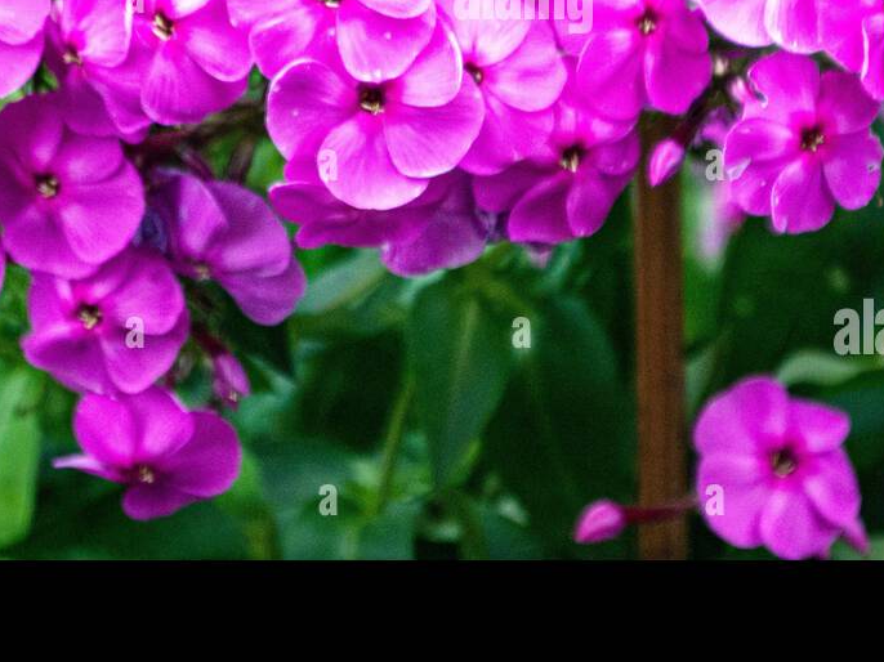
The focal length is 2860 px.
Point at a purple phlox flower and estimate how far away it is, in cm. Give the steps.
Position in the image: (378, 124)
Endpoints: (269, 134), (482, 113)
Size in the image = √((482 - 269)² + (134 - 113)²) = 214 px
True size ≈ 2.9 cm
Distance = focal length × true size / size in the image = 2860 × 2.9 / 214 = 38.8 cm
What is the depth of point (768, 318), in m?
0.48
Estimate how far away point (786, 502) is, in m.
0.44
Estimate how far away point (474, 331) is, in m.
0.45
